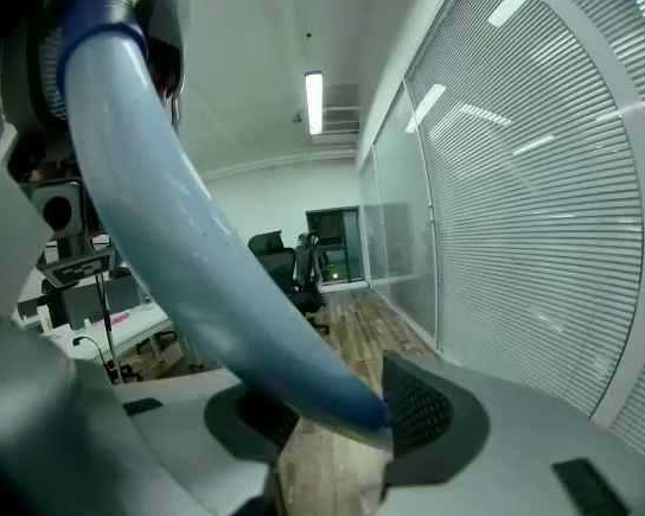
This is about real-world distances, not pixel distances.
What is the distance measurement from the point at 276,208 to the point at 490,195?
4.040m

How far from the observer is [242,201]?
409.2 centimetres

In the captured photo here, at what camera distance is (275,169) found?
13.036 feet

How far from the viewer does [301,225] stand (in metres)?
4.180

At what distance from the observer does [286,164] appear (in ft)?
12.940

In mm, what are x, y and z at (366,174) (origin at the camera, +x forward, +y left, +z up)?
(3075, -792, 1541)

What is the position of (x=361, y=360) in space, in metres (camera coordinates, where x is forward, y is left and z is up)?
(1.512, -0.348, -0.964)

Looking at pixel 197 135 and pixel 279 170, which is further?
pixel 279 170

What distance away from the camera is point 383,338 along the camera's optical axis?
1.800 m

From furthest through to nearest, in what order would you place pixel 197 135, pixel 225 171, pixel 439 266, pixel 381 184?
pixel 225 171
pixel 197 135
pixel 381 184
pixel 439 266

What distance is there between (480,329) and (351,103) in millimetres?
4048

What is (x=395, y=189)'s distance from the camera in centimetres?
191.7

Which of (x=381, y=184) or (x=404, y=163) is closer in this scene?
(x=404, y=163)

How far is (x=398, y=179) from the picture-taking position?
177.7cm

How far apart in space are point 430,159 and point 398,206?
789mm

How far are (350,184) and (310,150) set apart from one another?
3.915ft

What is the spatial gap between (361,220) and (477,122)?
349.9 centimetres

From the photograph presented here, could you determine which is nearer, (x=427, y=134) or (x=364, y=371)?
(x=427, y=134)

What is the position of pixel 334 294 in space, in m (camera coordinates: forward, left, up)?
(3.881, -0.268, -0.813)

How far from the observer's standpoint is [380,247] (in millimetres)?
2898

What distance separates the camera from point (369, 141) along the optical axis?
2.537 m

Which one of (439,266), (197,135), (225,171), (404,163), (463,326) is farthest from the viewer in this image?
(225,171)

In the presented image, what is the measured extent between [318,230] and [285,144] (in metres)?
2.160
